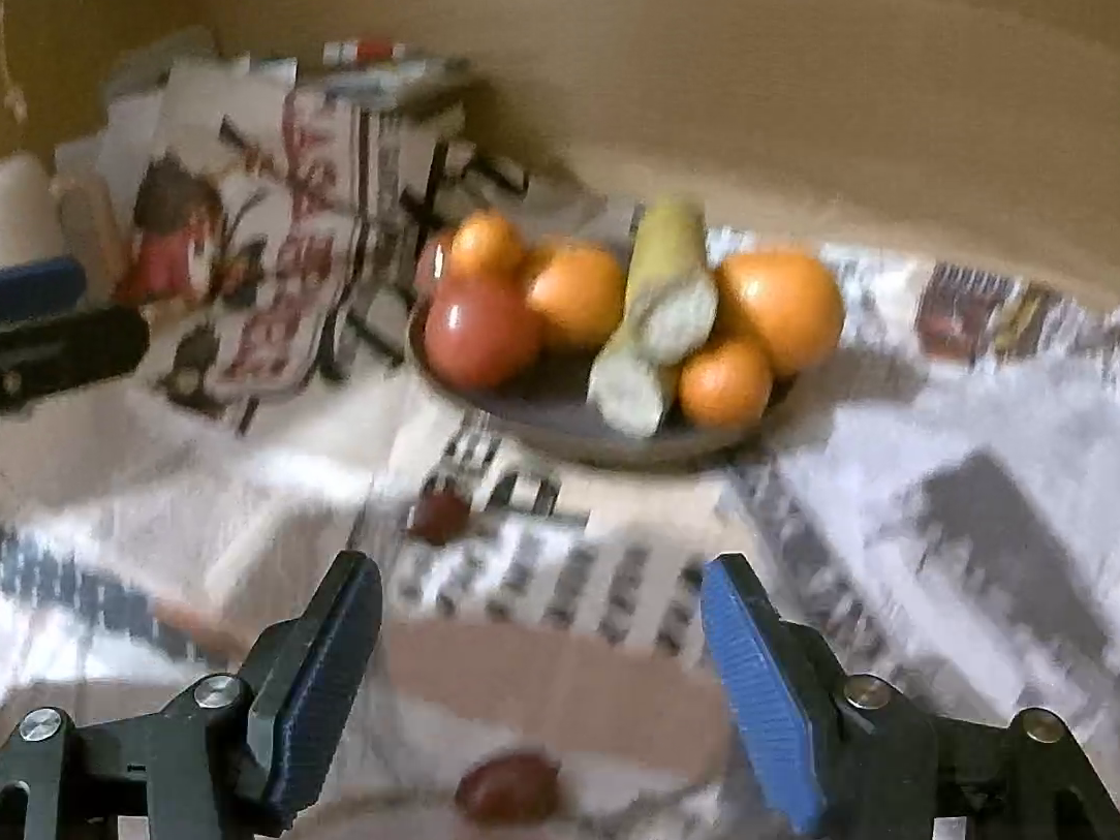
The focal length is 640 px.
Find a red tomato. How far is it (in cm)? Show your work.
Location: (484, 335)
Opposite edges: (425, 332), (540, 332)
Apparent size = 540 - 425 = 115 px
Physical size ~ 4.9 cm
Depth = focal length * physical size / apparent size = 640 * 4.9 / 115 = 27.3 cm
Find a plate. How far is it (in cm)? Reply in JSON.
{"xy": [541, 409], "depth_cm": 27.4}
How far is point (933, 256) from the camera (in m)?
0.35
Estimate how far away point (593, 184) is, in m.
0.43
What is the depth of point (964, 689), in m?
0.16
